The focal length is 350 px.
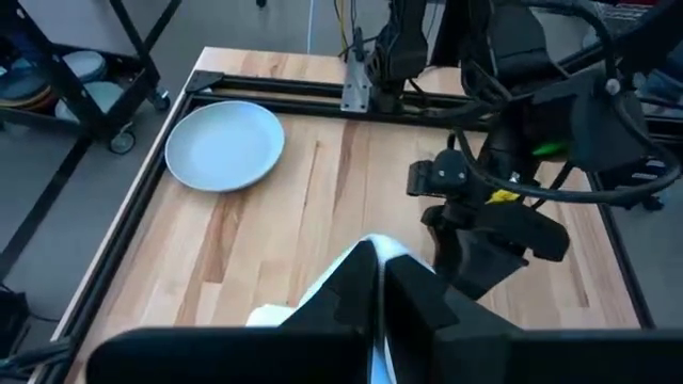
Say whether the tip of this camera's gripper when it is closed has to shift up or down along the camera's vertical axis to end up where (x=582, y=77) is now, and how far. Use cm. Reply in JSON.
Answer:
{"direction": "up", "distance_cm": 11.0}

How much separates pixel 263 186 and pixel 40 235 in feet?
4.436

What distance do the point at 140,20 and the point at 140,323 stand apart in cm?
232.8

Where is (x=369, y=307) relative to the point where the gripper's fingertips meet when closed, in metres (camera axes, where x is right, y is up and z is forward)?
(-0.005, -0.003, -0.042)

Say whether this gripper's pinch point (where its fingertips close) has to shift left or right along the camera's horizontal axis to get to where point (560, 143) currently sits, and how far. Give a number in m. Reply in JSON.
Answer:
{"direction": "right", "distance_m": 0.164}

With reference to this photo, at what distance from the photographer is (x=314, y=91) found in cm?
67.3

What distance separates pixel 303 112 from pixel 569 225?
1.613ft

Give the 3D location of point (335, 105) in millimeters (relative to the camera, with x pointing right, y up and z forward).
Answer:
(-17, 171, 655)

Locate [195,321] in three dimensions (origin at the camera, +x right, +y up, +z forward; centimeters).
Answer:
(-19.4, -16.5, 44.8)

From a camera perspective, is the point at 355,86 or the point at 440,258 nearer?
the point at 440,258

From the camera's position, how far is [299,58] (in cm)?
74.0

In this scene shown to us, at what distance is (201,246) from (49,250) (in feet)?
4.102

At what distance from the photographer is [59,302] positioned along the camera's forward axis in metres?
1.218

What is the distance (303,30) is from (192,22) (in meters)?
0.706

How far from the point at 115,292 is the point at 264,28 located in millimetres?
2052

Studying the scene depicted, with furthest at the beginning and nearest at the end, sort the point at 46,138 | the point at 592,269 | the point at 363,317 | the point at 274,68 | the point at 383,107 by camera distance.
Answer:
the point at 46,138 > the point at 274,68 > the point at 383,107 > the point at 592,269 > the point at 363,317

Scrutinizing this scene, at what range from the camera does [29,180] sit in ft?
4.916

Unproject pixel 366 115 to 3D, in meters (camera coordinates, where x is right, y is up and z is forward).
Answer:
(0.041, 0.149, 0.649)

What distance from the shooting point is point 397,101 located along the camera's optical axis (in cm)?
64.1

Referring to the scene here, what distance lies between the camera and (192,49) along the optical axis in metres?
2.008

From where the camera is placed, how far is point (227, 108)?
2.066ft

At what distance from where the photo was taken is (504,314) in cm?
46.4

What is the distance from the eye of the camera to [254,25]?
215.1cm

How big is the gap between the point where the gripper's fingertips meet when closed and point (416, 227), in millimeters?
436

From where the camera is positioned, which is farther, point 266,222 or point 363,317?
point 266,222

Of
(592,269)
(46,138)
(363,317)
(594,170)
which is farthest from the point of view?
(46,138)

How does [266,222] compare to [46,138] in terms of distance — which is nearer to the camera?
[266,222]
